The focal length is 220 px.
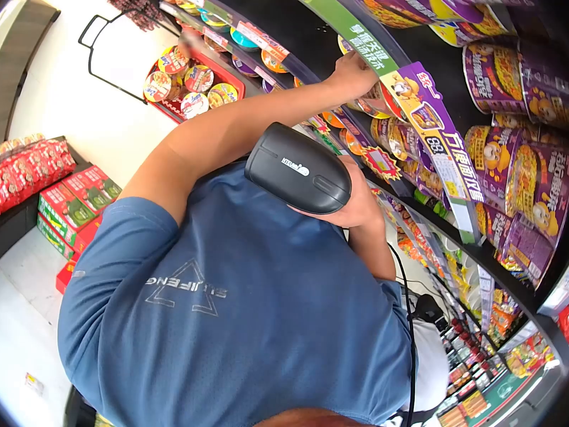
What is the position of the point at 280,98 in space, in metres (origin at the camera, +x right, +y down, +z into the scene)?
(-0.004, -0.148, 0.254)

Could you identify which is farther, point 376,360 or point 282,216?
point 282,216

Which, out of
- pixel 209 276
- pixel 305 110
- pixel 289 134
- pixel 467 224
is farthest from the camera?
pixel 467 224

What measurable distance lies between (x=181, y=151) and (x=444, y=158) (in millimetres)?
361

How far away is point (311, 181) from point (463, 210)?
1.102 feet

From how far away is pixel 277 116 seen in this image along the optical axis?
0.259 metres

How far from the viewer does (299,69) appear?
426 millimetres

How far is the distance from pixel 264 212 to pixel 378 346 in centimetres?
21.3

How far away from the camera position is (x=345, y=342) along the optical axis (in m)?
0.176

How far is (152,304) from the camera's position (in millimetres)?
129

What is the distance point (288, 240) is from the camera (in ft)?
0.871

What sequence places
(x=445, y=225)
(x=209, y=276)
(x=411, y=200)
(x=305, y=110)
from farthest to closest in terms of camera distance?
(x=411, y=200), (x=445, y=225), (x=305, y=110), (x=209, y=276)

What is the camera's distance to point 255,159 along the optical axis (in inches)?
7.59

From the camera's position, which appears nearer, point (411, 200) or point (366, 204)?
point (366, 204)

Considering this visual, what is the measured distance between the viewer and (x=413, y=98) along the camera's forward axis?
0.210m

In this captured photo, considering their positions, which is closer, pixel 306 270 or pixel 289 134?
pixel 289 134

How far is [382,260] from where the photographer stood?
0.341 metres

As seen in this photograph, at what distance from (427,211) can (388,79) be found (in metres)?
0.463

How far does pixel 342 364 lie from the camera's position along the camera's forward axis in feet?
0.512

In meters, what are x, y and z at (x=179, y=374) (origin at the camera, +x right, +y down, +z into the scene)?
(-0.070, 0.112, 0.107)

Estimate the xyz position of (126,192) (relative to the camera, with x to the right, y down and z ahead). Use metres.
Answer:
(-0.179, -0.023, 0.199)

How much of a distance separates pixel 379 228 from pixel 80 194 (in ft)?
4.312

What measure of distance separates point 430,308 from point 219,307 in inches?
33.86
